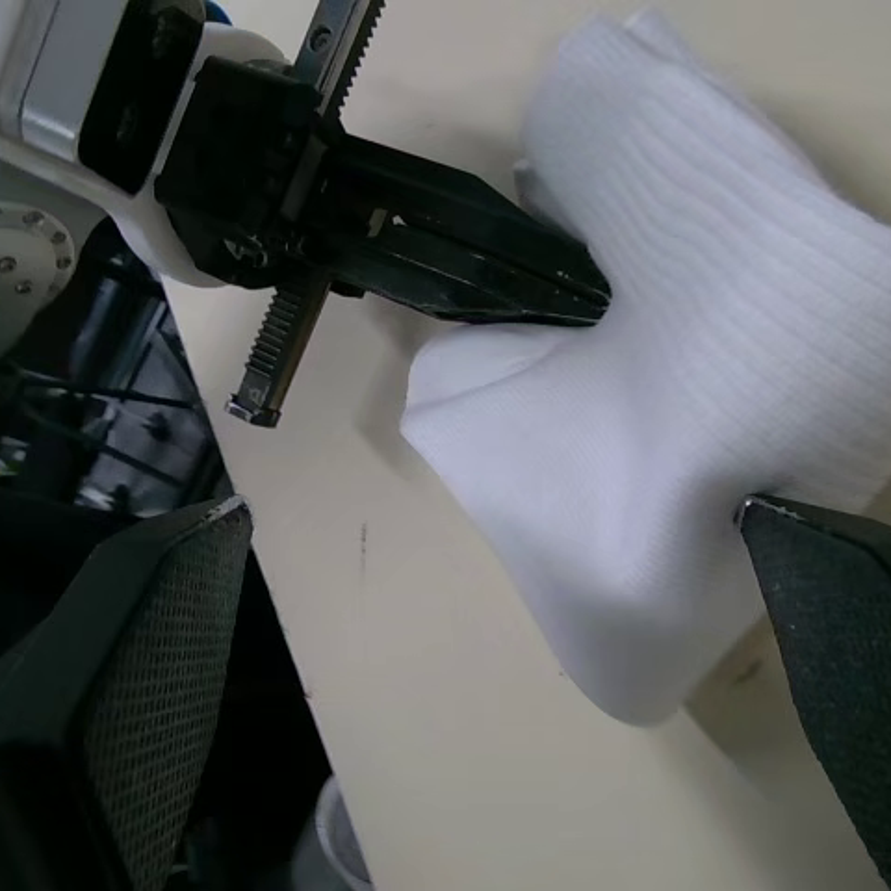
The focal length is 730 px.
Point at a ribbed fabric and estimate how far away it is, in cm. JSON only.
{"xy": [784, 348], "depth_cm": 9.4}
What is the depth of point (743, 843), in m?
0.110
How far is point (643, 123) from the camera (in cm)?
13.4
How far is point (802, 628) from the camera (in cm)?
8.5
